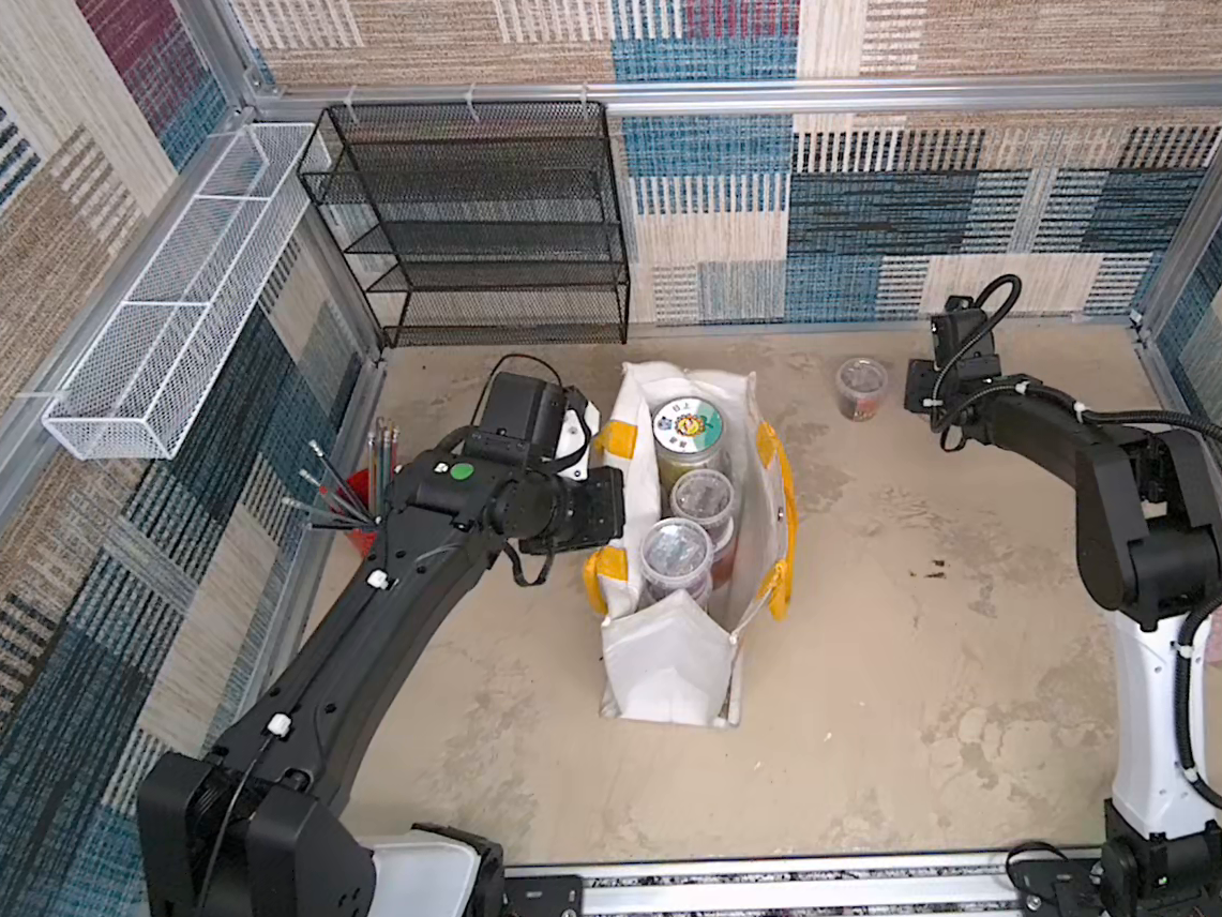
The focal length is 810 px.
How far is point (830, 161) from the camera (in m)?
1.059
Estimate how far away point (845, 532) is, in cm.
101.5
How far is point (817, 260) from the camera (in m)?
1.185
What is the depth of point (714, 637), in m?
0.693
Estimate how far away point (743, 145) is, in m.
1.041
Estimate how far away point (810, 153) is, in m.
1.053
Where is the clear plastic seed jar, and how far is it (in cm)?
(862, 381), 111.1 cm
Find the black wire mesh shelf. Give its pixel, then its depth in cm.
(458, 223), 112.2 cm
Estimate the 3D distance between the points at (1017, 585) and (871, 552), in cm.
17.5
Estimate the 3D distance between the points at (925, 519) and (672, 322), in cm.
49.4
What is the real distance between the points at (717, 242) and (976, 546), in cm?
54.1
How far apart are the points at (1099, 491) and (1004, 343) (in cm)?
63.9
